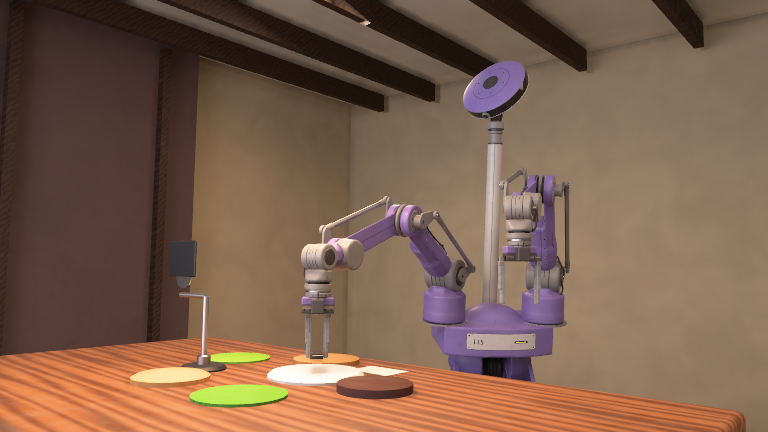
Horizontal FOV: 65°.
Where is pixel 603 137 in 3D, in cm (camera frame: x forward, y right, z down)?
(456.7, 165.3, -59.1)

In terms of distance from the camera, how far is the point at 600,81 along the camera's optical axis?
4.614m

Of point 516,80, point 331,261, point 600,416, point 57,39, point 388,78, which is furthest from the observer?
point 388,78

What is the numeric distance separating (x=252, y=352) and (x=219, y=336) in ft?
10.542

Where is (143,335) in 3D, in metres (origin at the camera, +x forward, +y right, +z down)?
(4.287, -1.700, 0.845)

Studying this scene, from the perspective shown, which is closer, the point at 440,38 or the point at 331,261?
the point at 331,261

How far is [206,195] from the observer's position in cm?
490.8

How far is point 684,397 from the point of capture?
13.390 feet

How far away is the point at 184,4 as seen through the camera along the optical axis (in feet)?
11.618

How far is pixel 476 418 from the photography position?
1108 millimetres

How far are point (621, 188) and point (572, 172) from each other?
15.76 inches

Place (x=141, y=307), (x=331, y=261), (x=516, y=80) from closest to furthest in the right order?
(x=331, y=261), (x=516, y=80), (x=141, y=307)

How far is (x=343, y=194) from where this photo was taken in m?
6.145

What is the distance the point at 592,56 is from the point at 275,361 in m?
3.867

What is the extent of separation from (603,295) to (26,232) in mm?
3925

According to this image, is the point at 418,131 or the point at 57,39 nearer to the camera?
the point at 57,39

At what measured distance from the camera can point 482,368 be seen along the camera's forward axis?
2.108 meters

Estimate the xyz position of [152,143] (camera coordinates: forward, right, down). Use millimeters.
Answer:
(4405, -1681, -527)

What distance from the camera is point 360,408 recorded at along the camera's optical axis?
1.174m

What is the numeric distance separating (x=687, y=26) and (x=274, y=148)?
11.131ft

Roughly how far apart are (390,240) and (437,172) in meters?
0.816

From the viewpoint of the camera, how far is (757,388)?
3.818 meters
